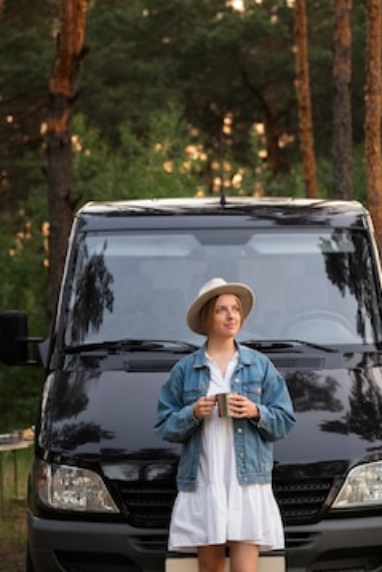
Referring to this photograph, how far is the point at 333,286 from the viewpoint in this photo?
8.81m

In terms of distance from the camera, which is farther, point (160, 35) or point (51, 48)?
point (160, 35)

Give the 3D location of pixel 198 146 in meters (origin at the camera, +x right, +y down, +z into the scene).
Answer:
(0.22, -3.79, 45.57)

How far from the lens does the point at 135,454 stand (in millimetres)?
7715

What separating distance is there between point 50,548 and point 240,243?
80.2 inches

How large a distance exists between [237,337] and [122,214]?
1.08m

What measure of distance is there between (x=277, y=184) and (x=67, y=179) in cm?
1558

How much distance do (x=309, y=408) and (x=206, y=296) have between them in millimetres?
1002

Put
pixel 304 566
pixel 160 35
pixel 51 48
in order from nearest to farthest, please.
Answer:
pixel 304 566 < pixel 51 48 < pixel 160 35

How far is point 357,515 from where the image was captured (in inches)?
302

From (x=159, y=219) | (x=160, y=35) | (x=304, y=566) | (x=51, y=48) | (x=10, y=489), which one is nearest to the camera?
(x=304, y=566)

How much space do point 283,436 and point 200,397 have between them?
0.42 meters

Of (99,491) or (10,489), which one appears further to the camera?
(10,489)

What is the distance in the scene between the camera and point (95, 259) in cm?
902

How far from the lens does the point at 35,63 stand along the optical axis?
34.7m

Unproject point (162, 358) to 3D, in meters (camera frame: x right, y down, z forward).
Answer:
(-0.14, 0.36, 8.34)

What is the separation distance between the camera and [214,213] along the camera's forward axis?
29.7ft

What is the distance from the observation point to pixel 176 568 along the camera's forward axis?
7485 mm

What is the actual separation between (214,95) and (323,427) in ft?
117

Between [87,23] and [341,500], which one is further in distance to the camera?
[87,23]

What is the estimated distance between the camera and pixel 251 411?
715cm

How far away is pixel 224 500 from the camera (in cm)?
725

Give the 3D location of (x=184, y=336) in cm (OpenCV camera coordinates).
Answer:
(-3, 25, 853)
